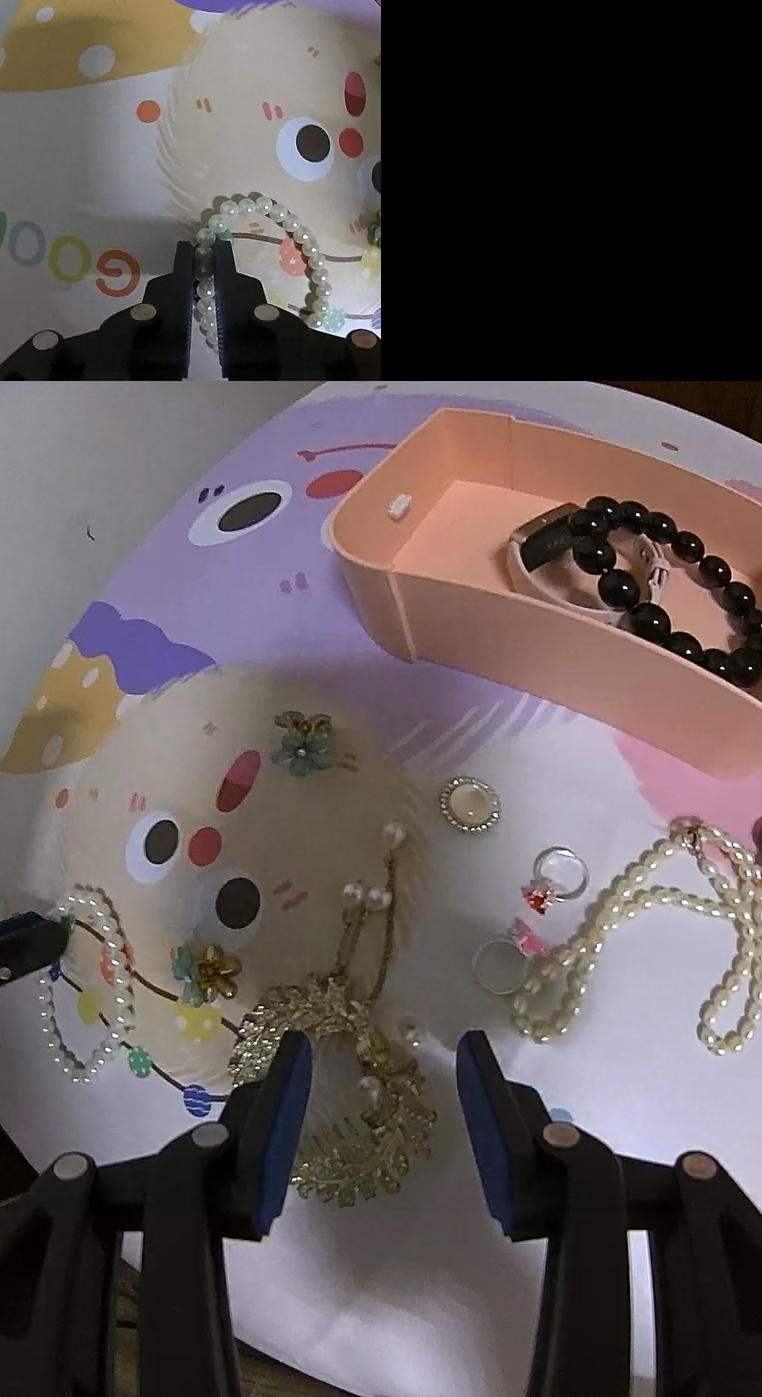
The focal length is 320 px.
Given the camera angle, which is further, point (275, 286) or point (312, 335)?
point (275, 286)

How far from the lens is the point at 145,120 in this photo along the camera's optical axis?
0.135 meters

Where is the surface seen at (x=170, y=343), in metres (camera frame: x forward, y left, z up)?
(0.076, 0.005, -0.041)

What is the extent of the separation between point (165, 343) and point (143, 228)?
0.204 feet

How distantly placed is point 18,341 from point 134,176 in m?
0.101

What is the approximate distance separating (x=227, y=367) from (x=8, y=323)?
0.113 meters

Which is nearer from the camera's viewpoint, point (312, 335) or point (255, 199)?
point (312, 335)

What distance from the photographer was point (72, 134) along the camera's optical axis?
133 mm

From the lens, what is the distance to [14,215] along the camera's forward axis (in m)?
0.128

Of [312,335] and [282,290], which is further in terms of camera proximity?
[282,290]

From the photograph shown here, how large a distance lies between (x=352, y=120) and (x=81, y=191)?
134 millimetres

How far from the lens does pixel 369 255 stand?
13.7cm

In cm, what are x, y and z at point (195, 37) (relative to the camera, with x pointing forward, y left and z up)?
(13.9, -0.2, 7.3)

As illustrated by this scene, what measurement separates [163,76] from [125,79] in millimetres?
17

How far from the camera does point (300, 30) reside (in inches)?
5.64

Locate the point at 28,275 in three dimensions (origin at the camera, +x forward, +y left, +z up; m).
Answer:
(0.127, 0.074, -0.040)

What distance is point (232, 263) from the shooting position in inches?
4.31

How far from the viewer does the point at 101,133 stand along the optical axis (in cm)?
13.3

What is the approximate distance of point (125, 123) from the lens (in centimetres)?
13.4

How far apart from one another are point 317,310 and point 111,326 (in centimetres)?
10.0

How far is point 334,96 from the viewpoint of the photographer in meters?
0.142
